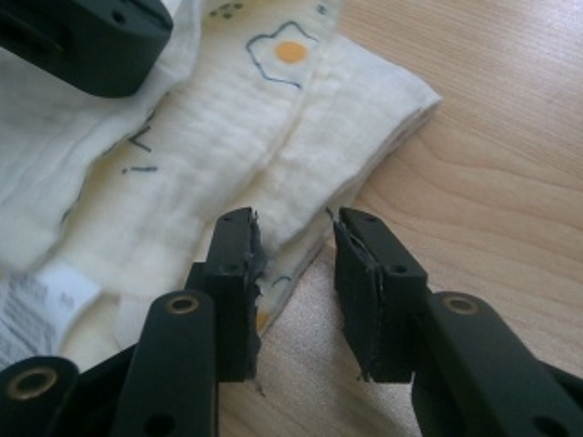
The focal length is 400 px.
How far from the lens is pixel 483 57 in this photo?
15.6 centimetres

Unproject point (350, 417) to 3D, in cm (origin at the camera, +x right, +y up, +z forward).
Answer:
(1.4, -4.9, 9.8)

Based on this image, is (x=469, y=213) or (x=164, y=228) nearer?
(x=164, y=228)

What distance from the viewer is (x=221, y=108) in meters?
0.113

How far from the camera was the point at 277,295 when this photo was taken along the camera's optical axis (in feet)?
0.352

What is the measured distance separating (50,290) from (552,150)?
15.5 centimetres

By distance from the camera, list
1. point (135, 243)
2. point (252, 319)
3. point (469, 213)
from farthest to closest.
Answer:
1. point (469, 213)
2. point (135, 243)
3. point (252, 319)

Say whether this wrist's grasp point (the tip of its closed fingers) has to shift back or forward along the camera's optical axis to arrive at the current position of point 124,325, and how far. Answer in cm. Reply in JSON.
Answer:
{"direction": "back", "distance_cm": 2.3}

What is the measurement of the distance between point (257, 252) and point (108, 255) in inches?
1.50

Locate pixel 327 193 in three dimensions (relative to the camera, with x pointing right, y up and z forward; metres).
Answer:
(0.009, 0.006, 0.099)

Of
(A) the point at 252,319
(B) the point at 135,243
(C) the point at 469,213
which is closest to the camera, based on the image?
(A) the point at 252,319

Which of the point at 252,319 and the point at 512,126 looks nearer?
the point at 252,319

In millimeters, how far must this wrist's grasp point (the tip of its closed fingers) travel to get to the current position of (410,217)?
38

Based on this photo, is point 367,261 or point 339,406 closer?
point 367,261

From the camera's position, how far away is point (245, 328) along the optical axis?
0.070 meters

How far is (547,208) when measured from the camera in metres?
0.125

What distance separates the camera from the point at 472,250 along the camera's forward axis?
0.118 m

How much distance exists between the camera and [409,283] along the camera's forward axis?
2.74 inches

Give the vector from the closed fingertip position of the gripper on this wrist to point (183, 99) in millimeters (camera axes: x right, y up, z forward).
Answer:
(-32, 42, 2)

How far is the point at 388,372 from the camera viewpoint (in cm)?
7.5

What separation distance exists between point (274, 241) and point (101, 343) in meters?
0.047

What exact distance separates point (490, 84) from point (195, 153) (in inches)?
4.42

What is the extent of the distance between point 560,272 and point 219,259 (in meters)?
0.097

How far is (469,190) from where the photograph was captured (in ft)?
0.419

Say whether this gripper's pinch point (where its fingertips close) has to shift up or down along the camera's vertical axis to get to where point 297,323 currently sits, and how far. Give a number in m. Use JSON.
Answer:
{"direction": "down", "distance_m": 0.022}

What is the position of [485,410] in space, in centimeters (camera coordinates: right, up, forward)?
(2.3, -2.3, 4.8)

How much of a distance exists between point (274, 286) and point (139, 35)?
66 millimetres
